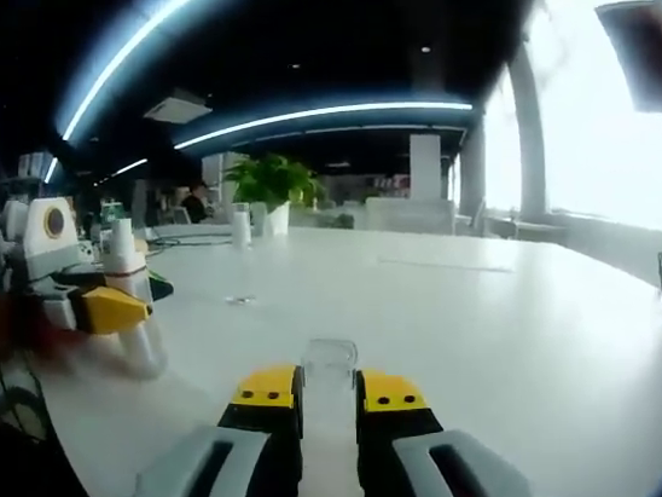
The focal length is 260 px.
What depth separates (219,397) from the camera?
0.139 m

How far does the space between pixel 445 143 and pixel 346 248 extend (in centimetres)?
541.9

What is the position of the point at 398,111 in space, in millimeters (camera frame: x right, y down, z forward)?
(1181, -2440, 4014)

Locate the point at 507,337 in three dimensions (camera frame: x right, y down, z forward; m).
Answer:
(0.178, 0.091, 0.204)

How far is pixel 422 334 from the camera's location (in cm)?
23.4

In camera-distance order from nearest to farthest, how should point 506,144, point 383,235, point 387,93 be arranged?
point 383,235, point 506,144, point 387,93

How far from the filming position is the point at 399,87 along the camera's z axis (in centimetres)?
311.9

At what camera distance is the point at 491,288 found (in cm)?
36.5

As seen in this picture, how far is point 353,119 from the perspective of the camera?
4346 millimetres

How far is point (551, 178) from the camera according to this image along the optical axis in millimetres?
1464

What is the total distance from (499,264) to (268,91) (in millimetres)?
3847

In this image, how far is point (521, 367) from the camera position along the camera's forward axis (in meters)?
0.153

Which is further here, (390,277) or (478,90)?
(478,90)

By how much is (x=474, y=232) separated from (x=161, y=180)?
5.869 meters

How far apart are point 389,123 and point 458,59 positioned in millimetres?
2315

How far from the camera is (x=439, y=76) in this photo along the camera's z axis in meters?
2.702

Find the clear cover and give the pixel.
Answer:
(330, 373)

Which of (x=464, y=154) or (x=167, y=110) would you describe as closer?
(x=167, y=110)
